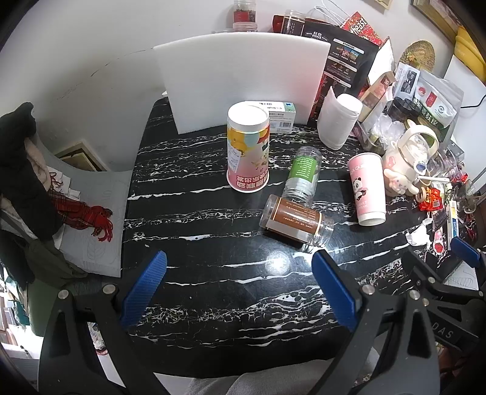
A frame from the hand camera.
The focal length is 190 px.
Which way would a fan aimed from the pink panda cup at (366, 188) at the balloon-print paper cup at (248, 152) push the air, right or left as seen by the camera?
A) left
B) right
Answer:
A)
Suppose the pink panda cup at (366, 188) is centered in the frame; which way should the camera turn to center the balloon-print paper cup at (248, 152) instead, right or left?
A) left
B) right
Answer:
A)
